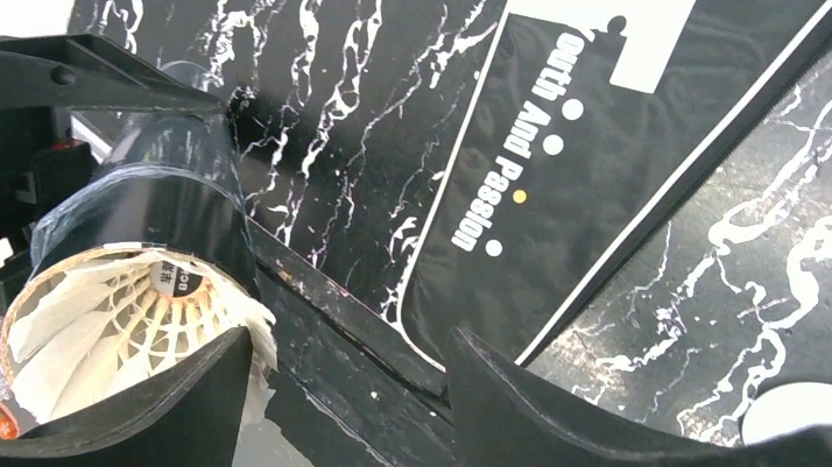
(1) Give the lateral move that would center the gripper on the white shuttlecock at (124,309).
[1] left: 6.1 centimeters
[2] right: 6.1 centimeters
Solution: [1]
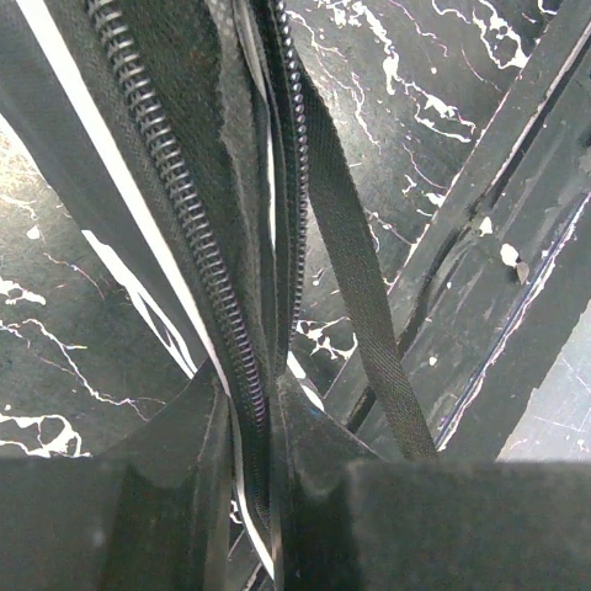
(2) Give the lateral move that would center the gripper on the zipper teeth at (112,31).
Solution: Left: 1.8 centimeters
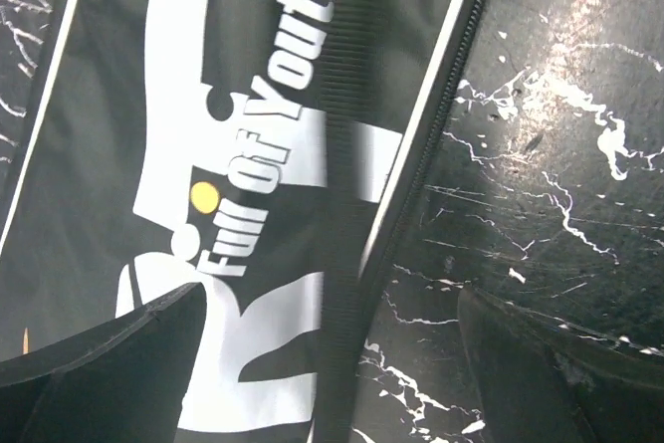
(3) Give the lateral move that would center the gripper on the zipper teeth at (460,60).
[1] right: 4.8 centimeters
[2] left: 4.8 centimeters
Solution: [1]
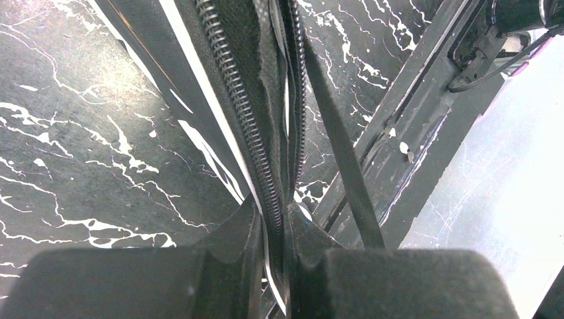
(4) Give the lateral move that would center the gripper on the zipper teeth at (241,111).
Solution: Left: 0.9 centimeters
